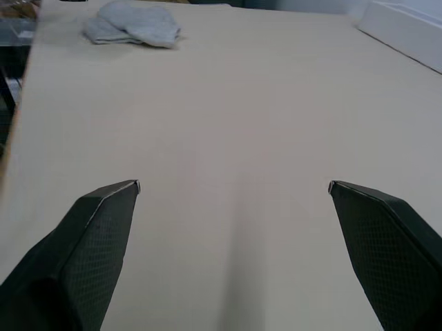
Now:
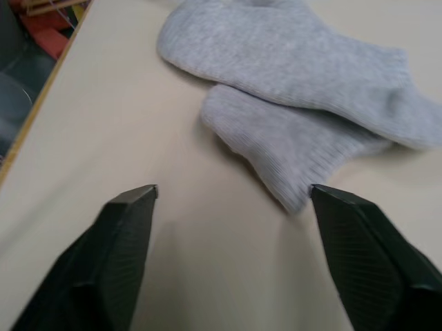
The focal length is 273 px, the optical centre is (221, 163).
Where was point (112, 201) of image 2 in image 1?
on the gripper
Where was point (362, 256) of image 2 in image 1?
on the gripper
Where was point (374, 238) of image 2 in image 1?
on the gripper
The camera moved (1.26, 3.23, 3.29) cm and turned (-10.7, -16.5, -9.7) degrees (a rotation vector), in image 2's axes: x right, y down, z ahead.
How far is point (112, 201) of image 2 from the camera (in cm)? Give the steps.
In image 1: it moves with the camera, so can't triangulate
Estimated depth ≈ 7.8 cm
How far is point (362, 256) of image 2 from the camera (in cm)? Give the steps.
In image 1: it moves with the camera, so can't triangulate
Estimated depth ≈ 6.5 cm
